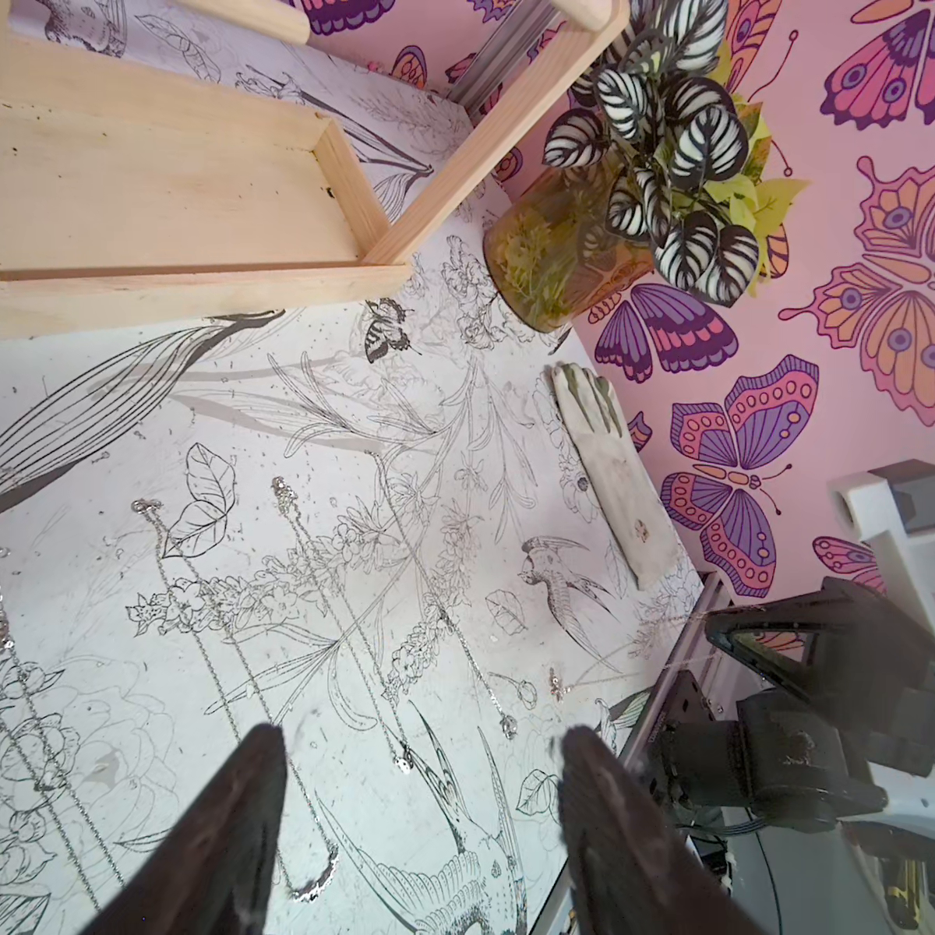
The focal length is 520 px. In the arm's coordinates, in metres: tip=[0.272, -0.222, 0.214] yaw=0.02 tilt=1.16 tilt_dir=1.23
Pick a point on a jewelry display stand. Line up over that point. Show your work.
Jewelry display stand: pixel (127, 192)
Spot straight below the gripper: (129, 785)
Error right in the image ≈ -0.089 m
Error up in the image ≈ 0.305 m
Image right, in the arm's axes = (cos(yaw), sin(yaw)) = (cos(0.02), sin(0.02)) = (1.000, 0.020)
Image up, in the arm's axes = (-sin(yaw), cos(yaw)) = (-0.020, 1.000)
Move = error right * image right + error up * image up = -0.089 * (1.000, 0.020) + 0.305 * (-0.020, 1.000) = (-0.095, 0.303) m
Target = tip + move = (0.272, -0.222) + (-0.095, 0.303) = (0.177, 0.081) m
Length of the move = sqrt((-0.095)^2 + 0.303^2) = 0.318 m
Lined up before the move (within 0.02 m)? 0.318 >= 0.02, so no
